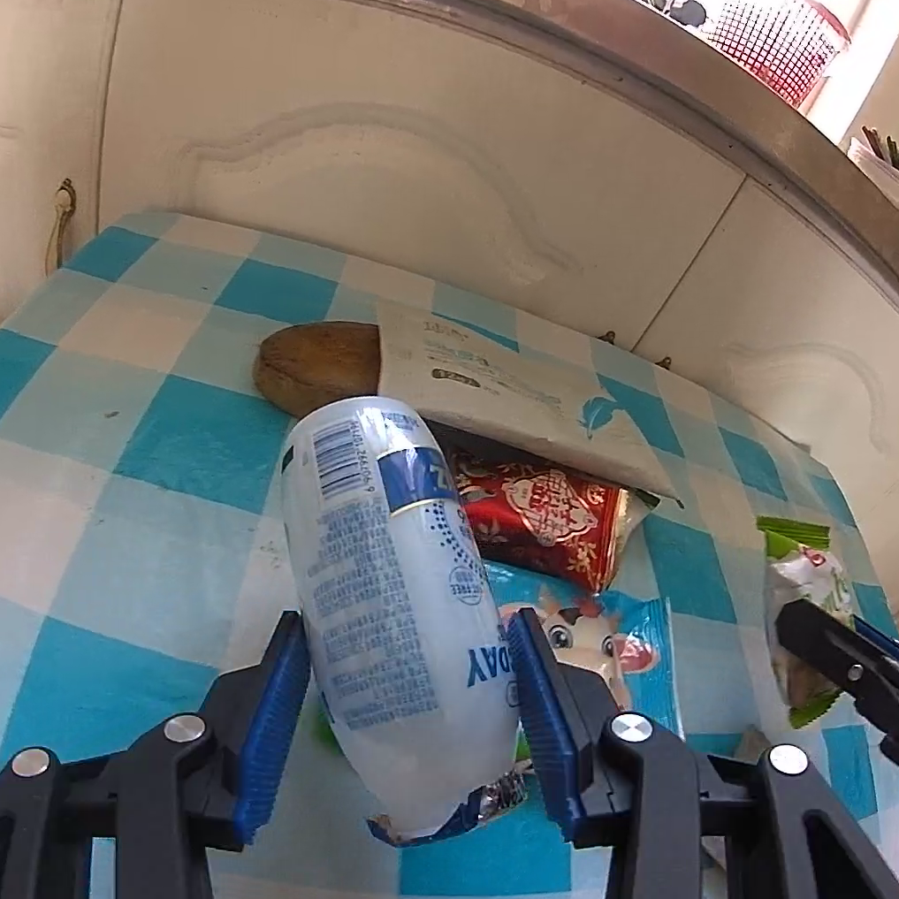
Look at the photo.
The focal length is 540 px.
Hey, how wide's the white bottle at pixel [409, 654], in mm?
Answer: Maybe 38 millimetres.
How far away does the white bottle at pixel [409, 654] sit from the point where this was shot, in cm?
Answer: 9.4 centimetres, roughly.
